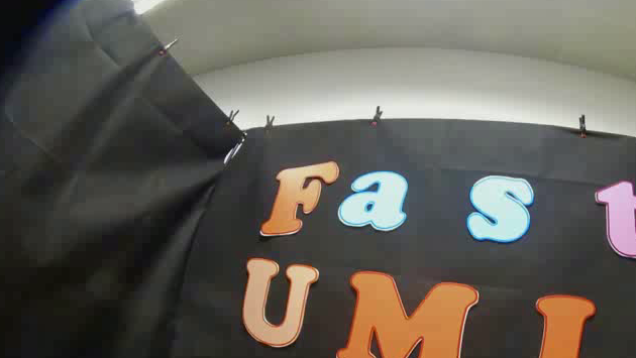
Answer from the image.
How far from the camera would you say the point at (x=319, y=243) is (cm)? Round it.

106 centimeters

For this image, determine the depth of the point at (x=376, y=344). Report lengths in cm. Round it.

75 centimeters

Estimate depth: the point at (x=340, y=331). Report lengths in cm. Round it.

83 centimeters

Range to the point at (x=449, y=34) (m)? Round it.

2.30 meters

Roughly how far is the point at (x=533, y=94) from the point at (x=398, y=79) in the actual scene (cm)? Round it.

96 centimeters

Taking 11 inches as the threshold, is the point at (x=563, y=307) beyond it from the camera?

yes

